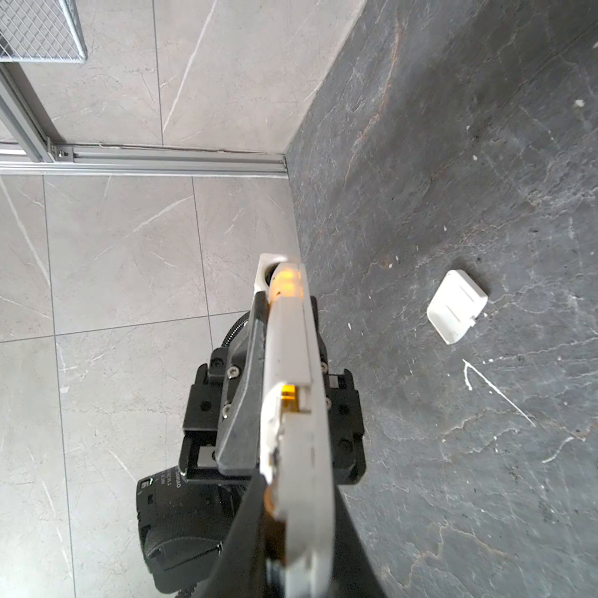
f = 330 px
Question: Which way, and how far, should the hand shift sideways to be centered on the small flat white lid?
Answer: right 14.0 cm

